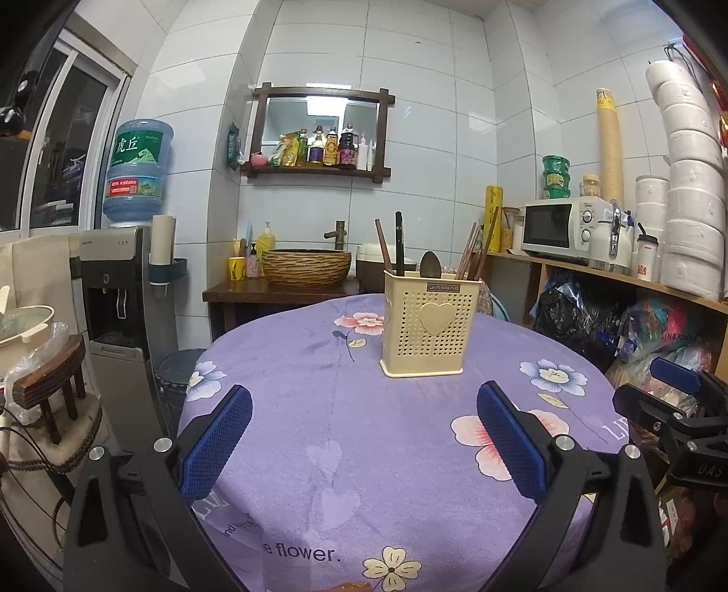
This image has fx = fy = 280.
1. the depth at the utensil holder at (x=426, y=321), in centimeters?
39.7
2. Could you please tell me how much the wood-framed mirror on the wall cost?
Can't tell from the photo.
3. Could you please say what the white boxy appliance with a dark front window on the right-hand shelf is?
It is a microwave oven.
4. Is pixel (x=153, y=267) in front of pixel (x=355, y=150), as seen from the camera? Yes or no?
yes
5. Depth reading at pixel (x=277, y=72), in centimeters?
113.0
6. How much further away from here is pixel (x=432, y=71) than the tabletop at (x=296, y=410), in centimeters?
93.2
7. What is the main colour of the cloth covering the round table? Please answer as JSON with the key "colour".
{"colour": "purple"}
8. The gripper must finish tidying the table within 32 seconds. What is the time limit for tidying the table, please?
32 seconds.
